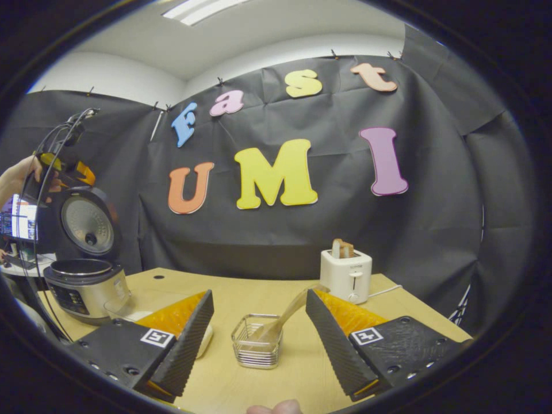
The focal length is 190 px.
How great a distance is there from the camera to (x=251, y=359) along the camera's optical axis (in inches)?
7.81

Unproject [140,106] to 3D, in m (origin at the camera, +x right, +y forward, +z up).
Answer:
(-1.035, 1.013, 0.967)

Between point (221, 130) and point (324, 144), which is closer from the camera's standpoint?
point (324, 144)

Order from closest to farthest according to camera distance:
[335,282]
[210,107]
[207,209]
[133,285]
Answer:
1. [335,282]
2. [133,285]
3. [207,209]
4. [210,107]

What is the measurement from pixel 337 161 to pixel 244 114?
582 mm

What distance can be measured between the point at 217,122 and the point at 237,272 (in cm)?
95.2

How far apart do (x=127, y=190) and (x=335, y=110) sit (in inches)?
52.64

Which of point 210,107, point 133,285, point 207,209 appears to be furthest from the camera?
point 210,107

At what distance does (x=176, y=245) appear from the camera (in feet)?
3.040

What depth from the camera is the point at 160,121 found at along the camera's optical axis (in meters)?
1.211

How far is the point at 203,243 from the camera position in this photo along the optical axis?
862 mm

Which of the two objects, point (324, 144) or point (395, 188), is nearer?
point (395, 188)

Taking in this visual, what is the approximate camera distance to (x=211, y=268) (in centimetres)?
84.1

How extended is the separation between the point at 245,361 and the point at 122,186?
1313 mm

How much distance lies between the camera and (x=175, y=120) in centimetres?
116.2

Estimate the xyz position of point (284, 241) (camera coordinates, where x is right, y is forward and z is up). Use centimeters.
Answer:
(3.5, 73.6, -15.1)

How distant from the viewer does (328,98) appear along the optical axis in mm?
742

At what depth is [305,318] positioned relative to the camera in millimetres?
410

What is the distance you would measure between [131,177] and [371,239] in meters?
1.461

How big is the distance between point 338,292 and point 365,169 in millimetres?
496

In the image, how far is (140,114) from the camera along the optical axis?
40.59 inches

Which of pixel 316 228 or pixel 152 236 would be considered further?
pixel 152 236

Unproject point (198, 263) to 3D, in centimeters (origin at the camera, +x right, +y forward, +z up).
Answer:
(-39.2, 86.8, -32.0)
